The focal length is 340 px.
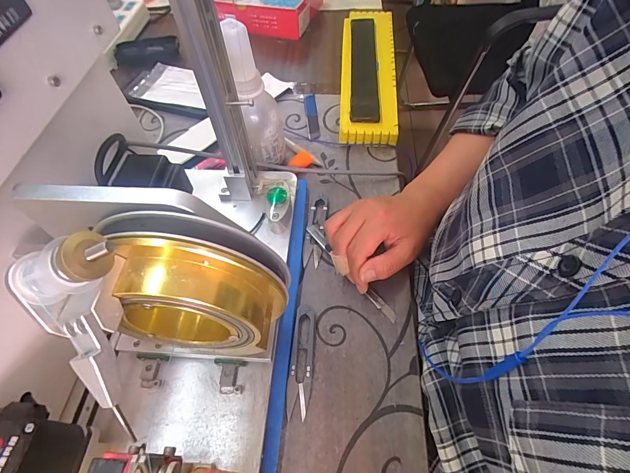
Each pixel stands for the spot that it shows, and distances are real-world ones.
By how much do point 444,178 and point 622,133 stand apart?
193mm

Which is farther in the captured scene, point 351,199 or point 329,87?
point 329,87

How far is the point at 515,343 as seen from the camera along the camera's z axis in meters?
0.201

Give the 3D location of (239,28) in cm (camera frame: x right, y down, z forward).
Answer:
(-7.2, -19.9, 32.9)

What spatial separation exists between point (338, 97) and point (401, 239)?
1.002ft

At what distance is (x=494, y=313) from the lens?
0.224 metres

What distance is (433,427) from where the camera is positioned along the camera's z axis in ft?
0.961

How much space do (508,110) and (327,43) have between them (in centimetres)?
37.7

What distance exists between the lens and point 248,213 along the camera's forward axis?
1.382 feet

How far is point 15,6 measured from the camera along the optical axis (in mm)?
205

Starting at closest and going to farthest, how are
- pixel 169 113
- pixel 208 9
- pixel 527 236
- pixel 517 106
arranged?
pixel 527 236
pixel 208 9
pixel 517 106
pixel 169 113

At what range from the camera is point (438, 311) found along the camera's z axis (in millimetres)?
277

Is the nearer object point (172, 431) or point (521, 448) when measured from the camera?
point (521, 448)

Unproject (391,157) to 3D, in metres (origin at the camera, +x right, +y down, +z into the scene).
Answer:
(0.105, -0.109, 0.475)

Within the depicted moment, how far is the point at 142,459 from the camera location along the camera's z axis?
6.54 inches

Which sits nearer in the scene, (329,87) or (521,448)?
(521,448)

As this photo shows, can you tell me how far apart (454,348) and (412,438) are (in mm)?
87

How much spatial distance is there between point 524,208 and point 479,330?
0.086m

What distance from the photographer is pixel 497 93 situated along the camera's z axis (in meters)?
0.384

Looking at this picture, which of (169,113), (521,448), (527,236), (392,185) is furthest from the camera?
(169,113)

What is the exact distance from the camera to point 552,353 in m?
0.179

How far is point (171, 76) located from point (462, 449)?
2.122 ft

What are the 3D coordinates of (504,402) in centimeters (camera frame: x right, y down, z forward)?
(11.0, 9.7, 20.0)
